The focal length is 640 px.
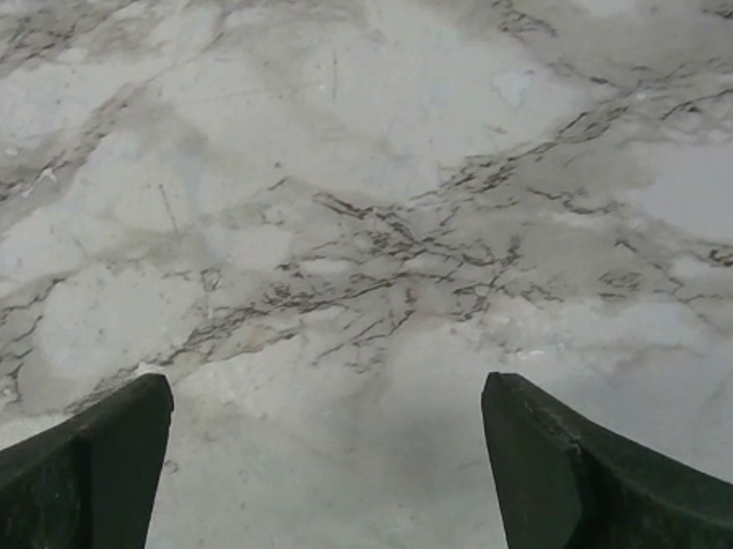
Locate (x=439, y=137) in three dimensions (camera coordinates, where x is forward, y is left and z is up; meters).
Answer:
(0.248, -0.028, 0.052)

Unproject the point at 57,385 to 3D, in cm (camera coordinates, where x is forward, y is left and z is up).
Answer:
(24.2, 11.9, -4.3)

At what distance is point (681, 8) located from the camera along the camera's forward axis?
24.9 centimetres

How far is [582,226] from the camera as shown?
23.7cm

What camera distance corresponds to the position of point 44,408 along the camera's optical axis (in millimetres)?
241

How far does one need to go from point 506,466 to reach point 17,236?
21.6cm

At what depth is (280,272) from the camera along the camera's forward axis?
0.798ft

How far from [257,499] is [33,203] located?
0.15 metres

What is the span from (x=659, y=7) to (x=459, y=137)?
92mm

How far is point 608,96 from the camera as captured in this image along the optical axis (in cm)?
24.5

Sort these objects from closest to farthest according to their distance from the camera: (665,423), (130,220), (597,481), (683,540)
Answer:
(683,540) → (597,481) → (665,423) → (130,220)

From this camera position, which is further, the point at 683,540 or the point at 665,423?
the point at 665,423

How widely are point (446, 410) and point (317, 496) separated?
0.06 metres

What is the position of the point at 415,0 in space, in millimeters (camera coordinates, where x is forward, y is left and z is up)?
(258, -19, 108)

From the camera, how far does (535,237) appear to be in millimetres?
238

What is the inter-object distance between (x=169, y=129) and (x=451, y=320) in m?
0.14

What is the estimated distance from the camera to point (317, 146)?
0.823 ft

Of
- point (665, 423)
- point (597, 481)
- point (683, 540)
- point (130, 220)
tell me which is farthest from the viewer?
point (130, 220)

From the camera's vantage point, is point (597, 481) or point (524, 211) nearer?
point (597, 481)

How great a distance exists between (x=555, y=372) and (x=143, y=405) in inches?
5.98

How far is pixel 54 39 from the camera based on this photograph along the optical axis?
0.880 ft

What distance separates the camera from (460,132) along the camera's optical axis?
0.25m
